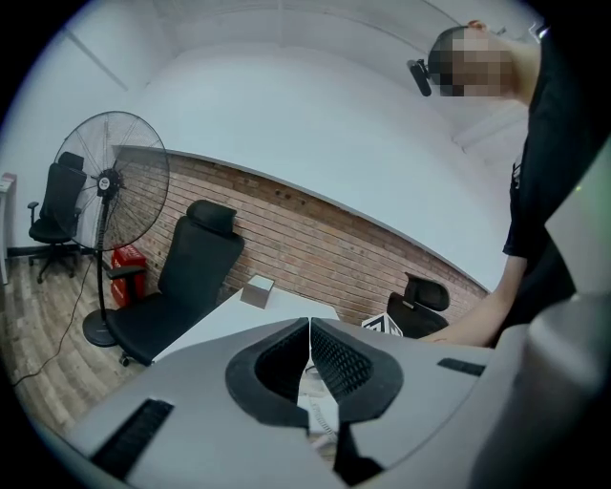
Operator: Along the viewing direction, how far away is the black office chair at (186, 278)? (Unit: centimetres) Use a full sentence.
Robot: The black office chair at (186, 278) appears at a camera distance of 74.1 cm.
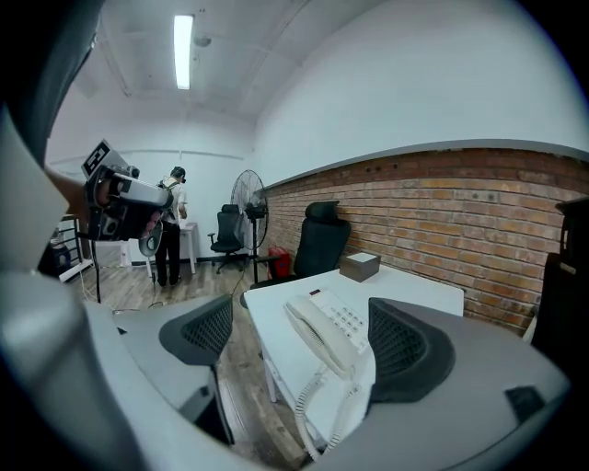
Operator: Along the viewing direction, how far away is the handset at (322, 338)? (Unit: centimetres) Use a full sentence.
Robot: The handset at (322, 338) appears at a camera distance of 23.7 cm.
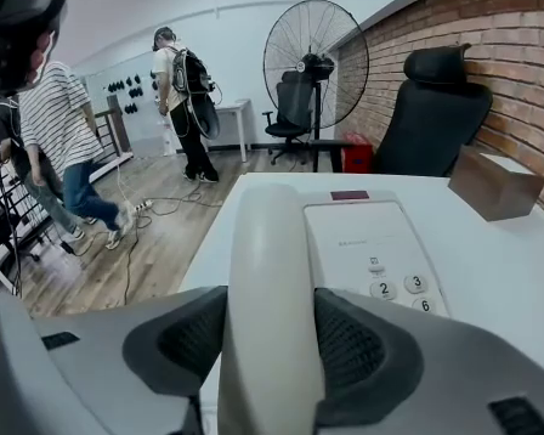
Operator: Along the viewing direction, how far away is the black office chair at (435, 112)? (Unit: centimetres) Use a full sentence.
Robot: The black office chair at (435, 112) appears at a camera distance of 49.6 cm.
